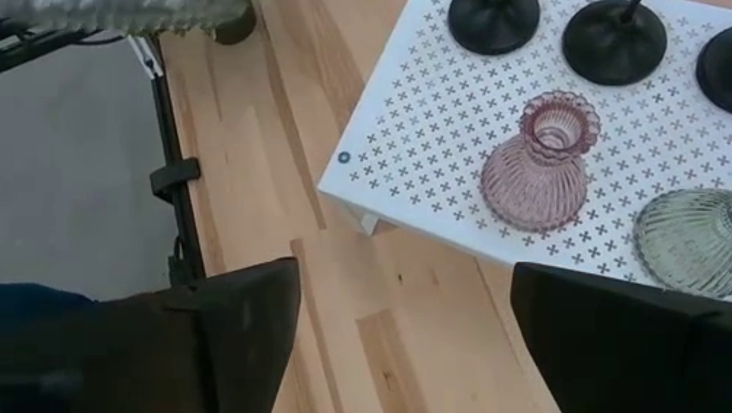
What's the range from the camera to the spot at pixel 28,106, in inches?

roughly 69.7in

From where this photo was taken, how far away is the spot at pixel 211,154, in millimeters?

roughly 555mm

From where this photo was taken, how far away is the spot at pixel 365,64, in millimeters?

roughly 554mm

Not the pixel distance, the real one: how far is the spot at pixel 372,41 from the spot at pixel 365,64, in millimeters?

roughly 32mm

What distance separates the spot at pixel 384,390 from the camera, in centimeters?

roughly 44.7cm

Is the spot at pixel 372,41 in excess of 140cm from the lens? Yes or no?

no

